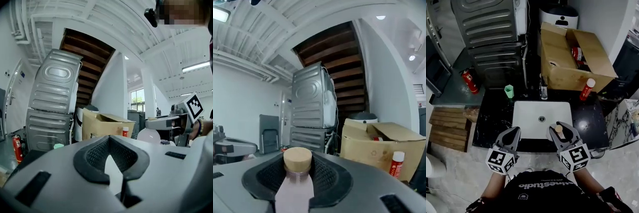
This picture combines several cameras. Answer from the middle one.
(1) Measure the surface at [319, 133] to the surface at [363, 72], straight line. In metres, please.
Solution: That's roughly 1.57 meters.
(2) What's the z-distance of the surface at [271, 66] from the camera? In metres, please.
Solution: Its depth is about 1.52 meters.
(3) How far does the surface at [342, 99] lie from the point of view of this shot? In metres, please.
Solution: 2.27 meters from the camera.
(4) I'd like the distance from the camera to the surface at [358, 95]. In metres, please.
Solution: Depth: 1.95 meters.
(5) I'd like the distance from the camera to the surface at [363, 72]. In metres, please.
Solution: Roughly 1.53 meters.
